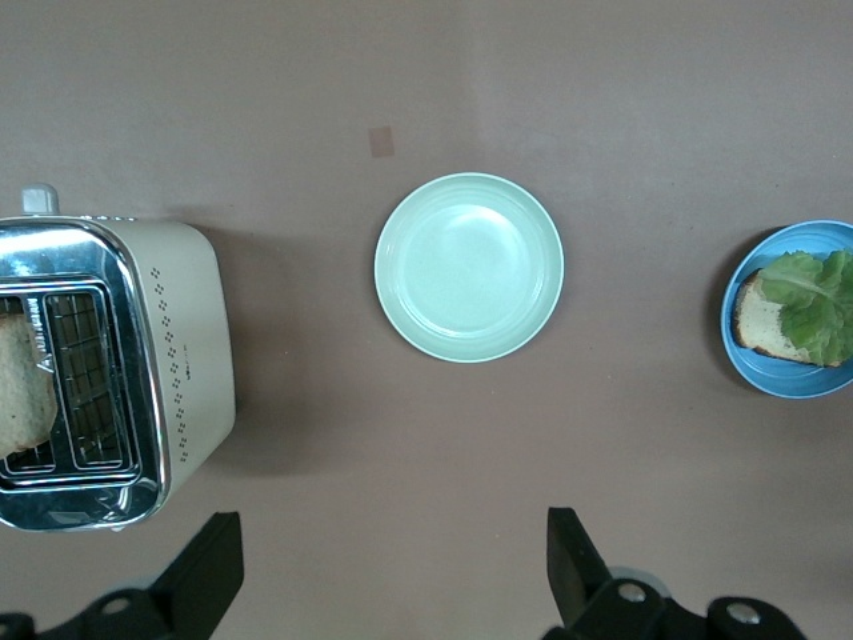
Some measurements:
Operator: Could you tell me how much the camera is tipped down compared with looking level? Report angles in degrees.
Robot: About 80°.
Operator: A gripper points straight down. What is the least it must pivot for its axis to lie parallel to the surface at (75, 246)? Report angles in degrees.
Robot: About 84°.
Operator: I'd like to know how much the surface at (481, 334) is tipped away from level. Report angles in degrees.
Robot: About 14°.
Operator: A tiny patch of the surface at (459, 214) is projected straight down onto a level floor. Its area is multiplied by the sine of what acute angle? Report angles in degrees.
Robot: About 83°.
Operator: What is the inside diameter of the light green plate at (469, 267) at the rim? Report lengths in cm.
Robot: About 18.6cm.
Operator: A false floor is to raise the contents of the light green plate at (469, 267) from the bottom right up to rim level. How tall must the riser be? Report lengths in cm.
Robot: About 1.4cm.
